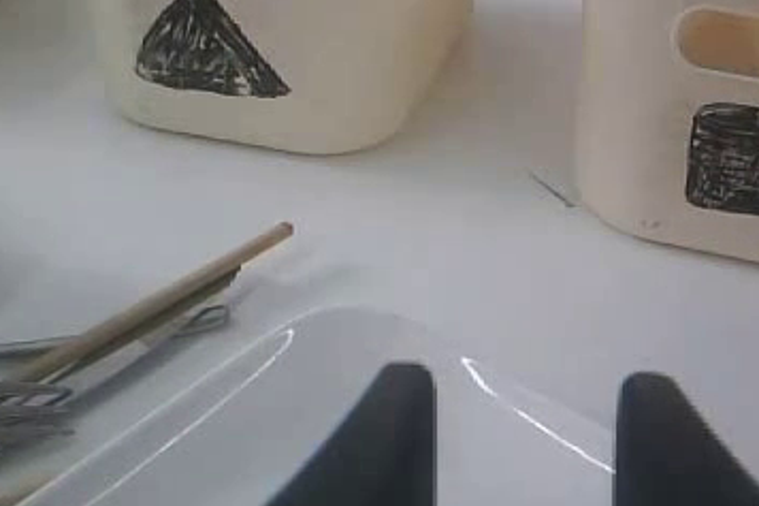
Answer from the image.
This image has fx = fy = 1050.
Which half of the photo would you search to find the part of the large white square plate at (214, 436), left or right?
left

If this photo were printed and then turned round through a half circle, which side would the large white square plate at (214, 436) be on, left or right?
right

